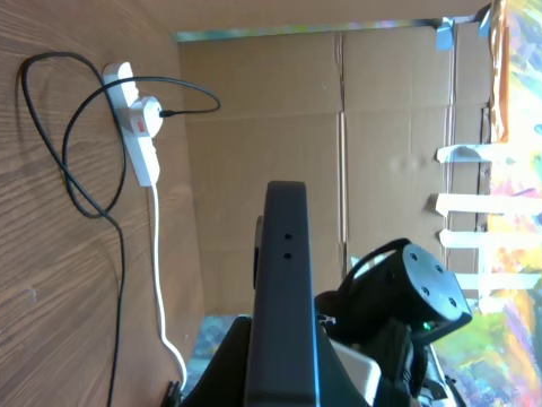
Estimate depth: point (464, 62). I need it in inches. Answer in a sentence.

Point (464, 62) appears at a camera distance of 40.2 in.

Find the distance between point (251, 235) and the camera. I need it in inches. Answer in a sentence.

The distance from the camera to point (251, 235) is 43.8 in.

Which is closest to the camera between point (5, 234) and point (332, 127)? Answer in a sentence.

Of point (5, 234) and point (332, 127), the camera is closer to point (5, 234).

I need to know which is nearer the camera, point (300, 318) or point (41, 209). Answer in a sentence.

Between point (300, 318) and point (41, 209), the one closer to the camera is point (300, 318).

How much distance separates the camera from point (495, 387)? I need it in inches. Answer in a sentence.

From where the picture was taken, point (495, 387) is about 48.3 in away.

